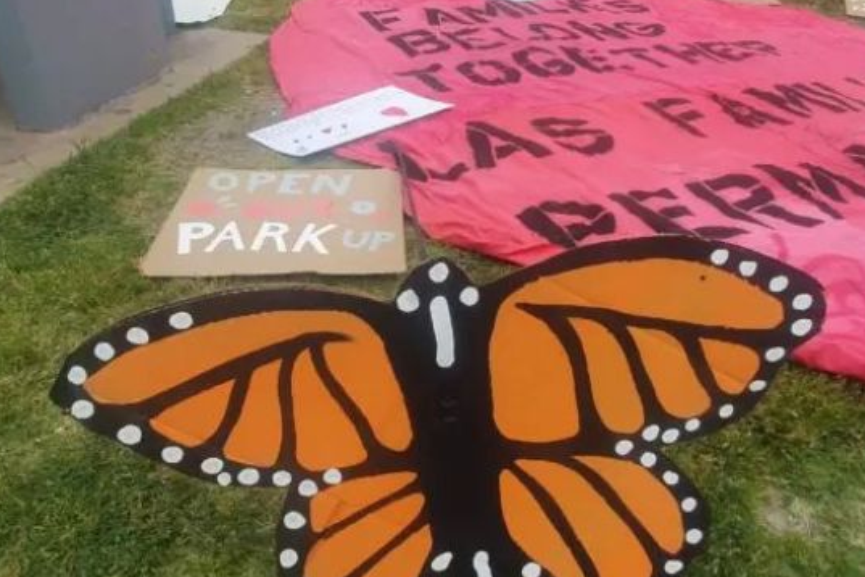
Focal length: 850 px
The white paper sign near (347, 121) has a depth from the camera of 2.57 metres.
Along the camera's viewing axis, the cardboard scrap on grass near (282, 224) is 2.03 metres out.
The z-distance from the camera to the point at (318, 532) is 1.11 metres.
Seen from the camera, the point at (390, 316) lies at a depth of 0.99 metres.
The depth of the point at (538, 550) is 1.18 metres.
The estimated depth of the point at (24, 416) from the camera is 1.48 metres.
